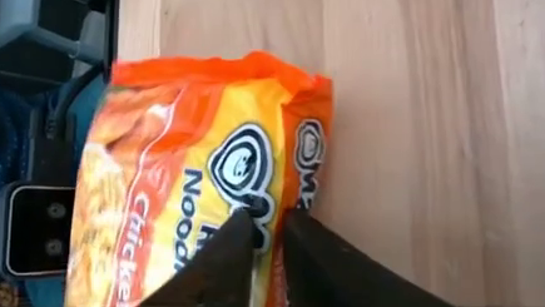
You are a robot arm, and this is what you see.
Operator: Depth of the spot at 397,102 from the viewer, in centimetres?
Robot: Around 10.4 centimetres.
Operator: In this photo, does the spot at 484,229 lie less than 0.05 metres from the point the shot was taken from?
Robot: Nope.
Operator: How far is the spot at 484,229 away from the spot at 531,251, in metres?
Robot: Around 0.009 metres.
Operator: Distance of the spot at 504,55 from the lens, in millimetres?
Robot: Around 90 millimetres.
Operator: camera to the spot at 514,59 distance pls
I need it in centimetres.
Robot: Around 8.9 centimetres.
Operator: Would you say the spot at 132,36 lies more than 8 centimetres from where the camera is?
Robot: Yep.
